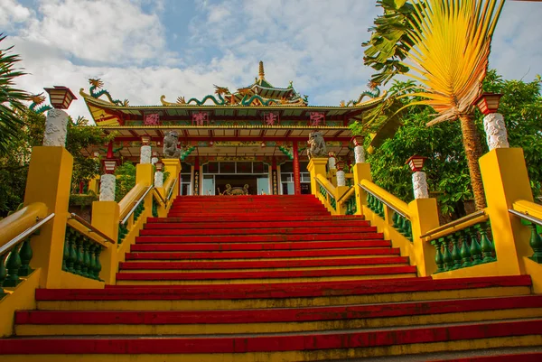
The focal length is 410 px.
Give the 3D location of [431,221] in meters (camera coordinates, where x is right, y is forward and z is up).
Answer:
(2.43, 6.17, -0.62)

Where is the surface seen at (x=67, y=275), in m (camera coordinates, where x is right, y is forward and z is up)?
(-2.28, 4.55, -1.06)

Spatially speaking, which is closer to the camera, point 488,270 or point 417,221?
point 488,270

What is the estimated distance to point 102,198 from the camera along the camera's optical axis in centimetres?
619

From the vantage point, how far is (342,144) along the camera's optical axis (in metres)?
22.8

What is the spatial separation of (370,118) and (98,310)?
9.03 m

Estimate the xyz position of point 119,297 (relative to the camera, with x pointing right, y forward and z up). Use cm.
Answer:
(-152, 408, -117)

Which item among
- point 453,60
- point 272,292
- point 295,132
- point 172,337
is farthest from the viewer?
point 295,132

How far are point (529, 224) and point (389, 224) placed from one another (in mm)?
3149

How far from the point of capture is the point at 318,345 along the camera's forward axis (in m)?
3.18

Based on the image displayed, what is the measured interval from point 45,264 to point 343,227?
5523 mm

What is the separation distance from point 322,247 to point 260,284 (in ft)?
8.90

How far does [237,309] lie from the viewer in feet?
13.2

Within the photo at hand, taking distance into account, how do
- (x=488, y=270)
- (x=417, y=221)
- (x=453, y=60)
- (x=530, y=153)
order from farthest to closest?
1. (x=530, y=153)
2. (x=453, y=60)
3. (x=417, y=221)
4. (x=488, y=270)

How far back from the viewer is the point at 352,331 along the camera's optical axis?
11.3ft

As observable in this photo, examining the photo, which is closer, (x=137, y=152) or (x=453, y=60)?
(x=453, y=60)

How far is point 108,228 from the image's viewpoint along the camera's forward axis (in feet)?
19.6

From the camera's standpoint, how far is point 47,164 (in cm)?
441

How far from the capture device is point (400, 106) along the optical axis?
11.1 metres

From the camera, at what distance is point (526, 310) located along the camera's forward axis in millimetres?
3912

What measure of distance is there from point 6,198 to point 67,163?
599 cm

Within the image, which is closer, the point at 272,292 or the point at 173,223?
the point at 272,292

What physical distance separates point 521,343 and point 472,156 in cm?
550
